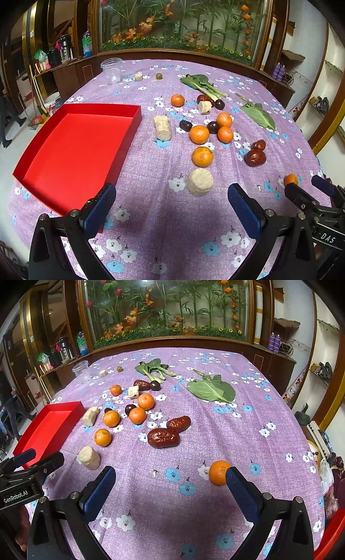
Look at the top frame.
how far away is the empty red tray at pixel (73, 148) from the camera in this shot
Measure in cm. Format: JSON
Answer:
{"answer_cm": 20.7}
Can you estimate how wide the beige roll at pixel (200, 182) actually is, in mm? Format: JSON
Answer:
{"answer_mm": 39}
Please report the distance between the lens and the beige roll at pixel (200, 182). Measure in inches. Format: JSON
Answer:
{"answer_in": 6.4}
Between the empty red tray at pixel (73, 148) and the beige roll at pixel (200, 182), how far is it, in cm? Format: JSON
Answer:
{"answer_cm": 23.6}
